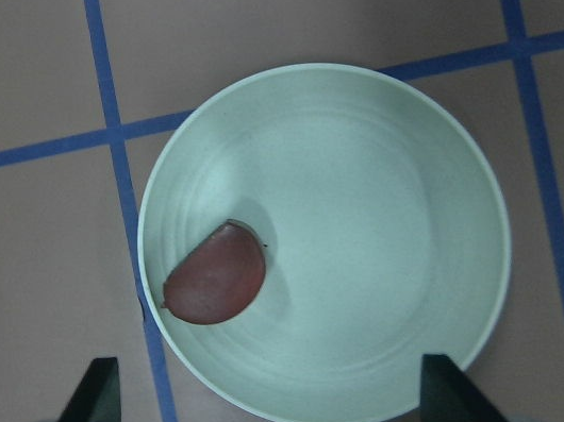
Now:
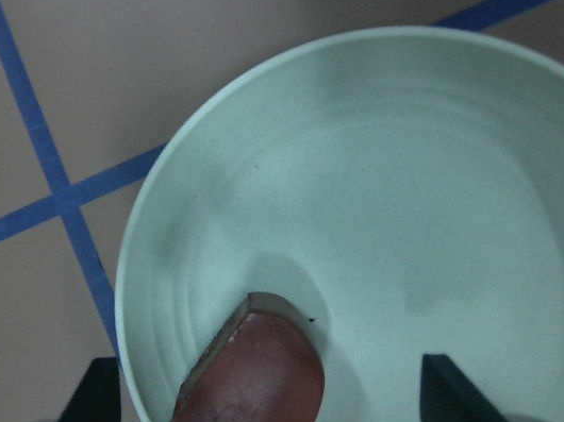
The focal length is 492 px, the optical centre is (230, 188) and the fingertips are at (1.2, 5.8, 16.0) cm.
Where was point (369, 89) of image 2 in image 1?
[332, 102]
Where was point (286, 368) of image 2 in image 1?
[243, 262]
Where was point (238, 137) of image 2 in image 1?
[242, 115]
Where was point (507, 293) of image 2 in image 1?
[392, 251]
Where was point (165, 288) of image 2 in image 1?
[173, 206]
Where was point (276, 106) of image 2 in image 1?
[270, 100]
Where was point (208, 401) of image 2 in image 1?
[189, 274]
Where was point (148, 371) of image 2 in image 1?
[153, 256]
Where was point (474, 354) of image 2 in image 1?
[364, 286]
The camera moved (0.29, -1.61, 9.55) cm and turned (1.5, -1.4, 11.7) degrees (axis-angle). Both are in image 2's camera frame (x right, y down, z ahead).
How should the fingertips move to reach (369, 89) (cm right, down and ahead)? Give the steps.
Match in image 1: (332, 102)
Lens distortion: small
Without the rotation = (332, 102) rotated by (-1.5, 1.4, -11.7) degrees = (326, 95)
Disparity in x = 326 − 369 = -43 px
Pixels from centre = 326 − 230 = 96 px
Depth = (focal length × move right − pixels from centre × move ahead) / disparity = (492 × 0.29 − 96 × 9.55) / (-43) = (142.68 − 916.8) / (-43) = -774.12 / (-43) = 18.0 cm
Right of the camera = (x − centre x) × depth / focal length = (369 − 230) × 18.0 / 492 = 5.1 cm
Down from the camera = (y − centre y) × depth / focal length = (89 − 188) × 18.0 / 492 = -3.6 cm
Offset = (right, down, depth) − fingertips = (5.1, -3.6, 18.0) − (1.2, 5.8, 16.0) = (3.9, -9.4, 2.0) cm
Would closing now pinch that exact spot? no
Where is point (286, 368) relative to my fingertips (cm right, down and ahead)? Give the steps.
Match in image 1: (243, 262)
Lens distortion: small
Without the rotation = (243, 262) rotated by (-1.5, 1.4, -11.7) degrees = (271, 270)
Disparity in y = 270 − 368 = -98 px
Pixels from centre = 270 − 188 = 82 px
Depth = (focal length × move down − pixels from centre × move ahead) / disparity = (492 × (-1.61) − 82 × 9.55) / (-98) = (-792.12 − 783.1) / (-98) = -1575.22 / (-98) = 16.1 cm
Right of the camera = (x − centre x) × depth / focal length = (286 − 230) × 16.1 / 492 = 1.8 cm
Down from the camera = (y − centre y) × depth / focal length = (368 − 188) × 16.1 / 492 = 5.9 cm
Offset = (right, down, depth) − fingertips = (1.8, 5.9, 16.1) − (1.2, 5.8, 16.0) = (0.6, 0.1, 0.1) cm
Would closing now pinch that exact spot? yes
